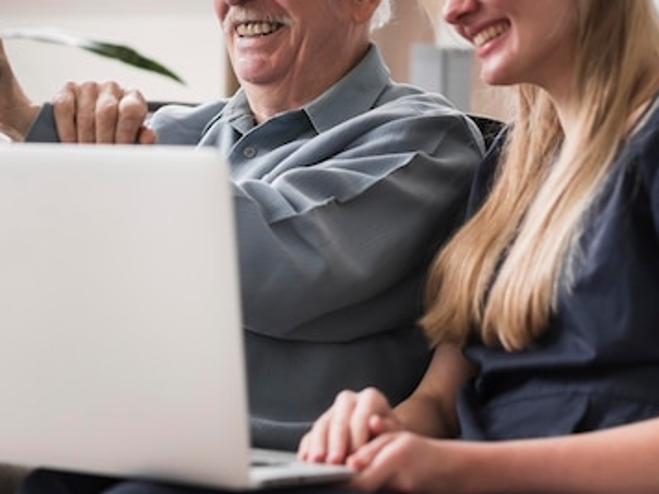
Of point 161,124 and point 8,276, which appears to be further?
point 161,124

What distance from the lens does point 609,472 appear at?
4.94ft

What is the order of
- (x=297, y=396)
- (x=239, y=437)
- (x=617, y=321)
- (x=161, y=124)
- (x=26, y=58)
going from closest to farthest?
(x=239, y=437) → (x=617, y=321) → (x=297, y=396) → (x=161, y=124) → (x=26, y=58)

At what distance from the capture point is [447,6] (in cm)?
177

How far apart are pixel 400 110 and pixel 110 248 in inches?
29.5

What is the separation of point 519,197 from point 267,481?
541 millimetres

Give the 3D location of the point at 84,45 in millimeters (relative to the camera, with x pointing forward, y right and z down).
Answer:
(3454, -489, -402)

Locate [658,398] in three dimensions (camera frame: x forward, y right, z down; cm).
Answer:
(159, 30, 14)

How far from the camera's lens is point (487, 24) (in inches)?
68.9

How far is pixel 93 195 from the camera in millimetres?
1331

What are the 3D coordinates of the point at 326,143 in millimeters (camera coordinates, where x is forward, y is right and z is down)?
(1996, -3, -119)

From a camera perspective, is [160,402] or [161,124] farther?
[161,124]

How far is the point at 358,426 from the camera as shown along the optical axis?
1.56 meters

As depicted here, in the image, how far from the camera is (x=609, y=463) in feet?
4.94

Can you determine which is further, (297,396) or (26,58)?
(26,58)

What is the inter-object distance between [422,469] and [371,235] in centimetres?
45

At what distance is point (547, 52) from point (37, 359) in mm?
630

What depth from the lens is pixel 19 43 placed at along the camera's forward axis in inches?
179

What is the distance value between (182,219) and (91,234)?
0.09m

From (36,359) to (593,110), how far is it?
62cm

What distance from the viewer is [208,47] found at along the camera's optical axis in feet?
16.2

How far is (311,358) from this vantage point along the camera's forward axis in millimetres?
1899

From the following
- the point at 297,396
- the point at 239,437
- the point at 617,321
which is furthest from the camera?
the point at 297,396
